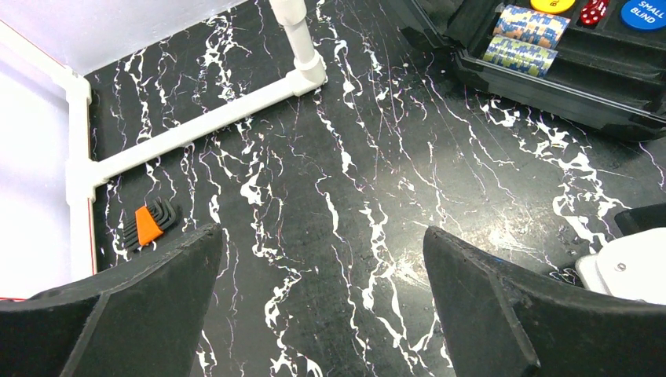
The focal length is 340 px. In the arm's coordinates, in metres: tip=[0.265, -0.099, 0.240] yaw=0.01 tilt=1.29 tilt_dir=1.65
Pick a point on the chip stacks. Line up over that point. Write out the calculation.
Chip stacks: at (522, 36)
Spot straight below the gripper: (372, 292)
Error right in the picture ≈ 0.188 m
Error up in the picture ≈ 0.267 m
Picture right, in the arm's axes = (cos(yaw), sin(yaw)) = (cos(0.01), sin(0.01)) = (1.000, 0.010)
Picture up, in the arm's axes = (-sin(yaw), cos(yaw)) = (-0.010, 1.000)
Move = error right × picture right + error up × picture up = 0.188 × (1.000, 0.010) + 0.267 × (-0.010, 1.000) = (0.185, 0.269) m
New position = tip + move = (0.265, -0.099) + (0.185, 0.269) = (0.450, 0.170) m
Distance to move = √(0.185² + 0.269²) = 0.326 m
Lined up before moving (within 0.02 m)? 0.326 ≥ 0.02, so no
